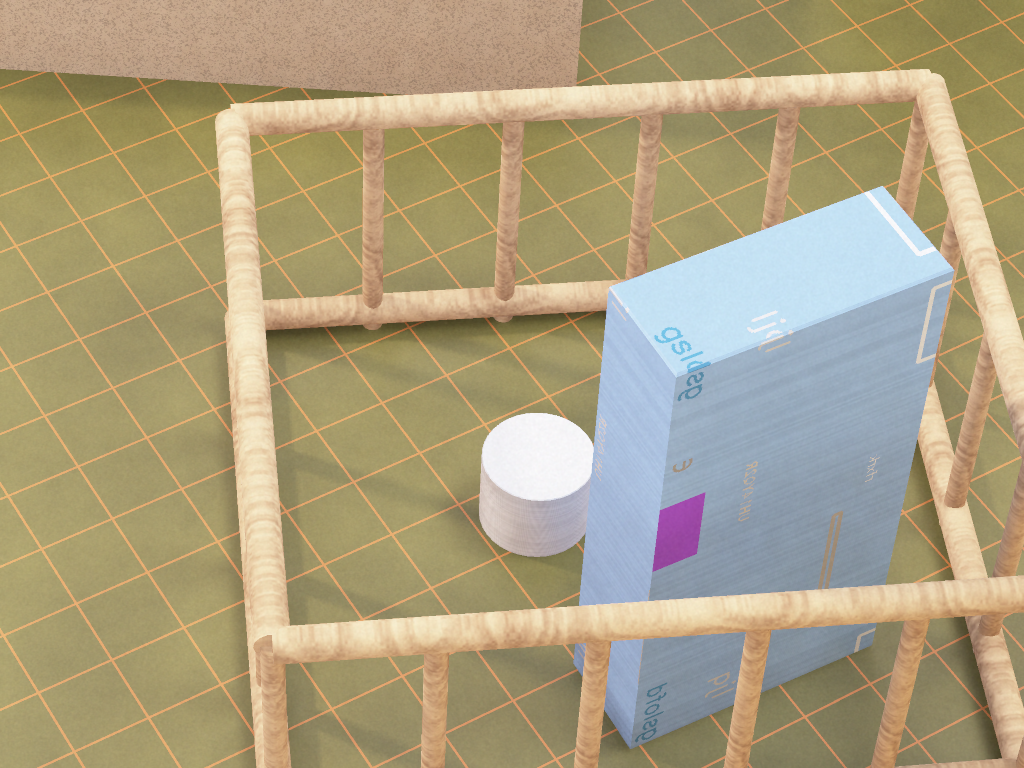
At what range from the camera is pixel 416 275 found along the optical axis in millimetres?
1121

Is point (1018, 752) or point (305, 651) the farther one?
point (1018, 752)

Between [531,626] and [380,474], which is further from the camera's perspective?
[380,474]

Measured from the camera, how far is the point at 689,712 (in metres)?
0.986

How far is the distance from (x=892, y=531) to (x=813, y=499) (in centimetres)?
5.0

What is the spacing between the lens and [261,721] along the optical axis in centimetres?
97.2

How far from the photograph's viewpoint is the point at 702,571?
36.47 inches

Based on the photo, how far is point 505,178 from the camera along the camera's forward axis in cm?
105.1

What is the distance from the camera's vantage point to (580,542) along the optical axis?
3.414 ft

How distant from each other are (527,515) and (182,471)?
127 millimetres

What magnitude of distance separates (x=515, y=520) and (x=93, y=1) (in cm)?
28.6

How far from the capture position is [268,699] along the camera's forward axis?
2.919 ft

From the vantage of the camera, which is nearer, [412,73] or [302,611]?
[302,611]

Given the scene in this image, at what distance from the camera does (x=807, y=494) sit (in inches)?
36.40

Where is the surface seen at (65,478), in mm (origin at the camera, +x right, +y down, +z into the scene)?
(-156, 33, 1050)

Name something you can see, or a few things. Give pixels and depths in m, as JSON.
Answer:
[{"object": "cylinder", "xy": [535, 484], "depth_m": 1.016}]

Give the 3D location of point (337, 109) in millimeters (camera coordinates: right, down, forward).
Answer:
(-59, -93, 1018)

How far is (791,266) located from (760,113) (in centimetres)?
32.2
